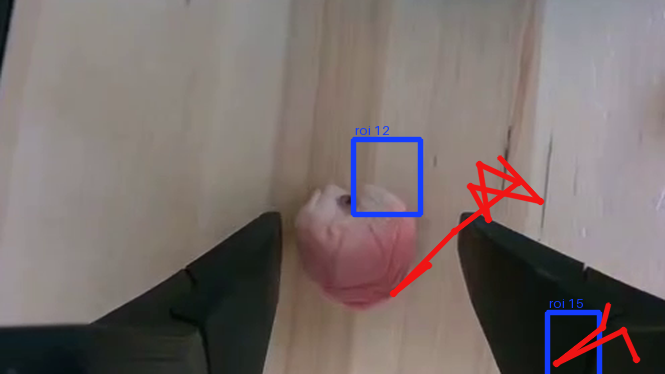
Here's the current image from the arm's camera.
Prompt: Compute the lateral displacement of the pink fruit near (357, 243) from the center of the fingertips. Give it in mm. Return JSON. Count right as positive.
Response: {"right_mm": -7}

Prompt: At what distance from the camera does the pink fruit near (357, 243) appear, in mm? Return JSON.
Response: {"value_mm": 92}

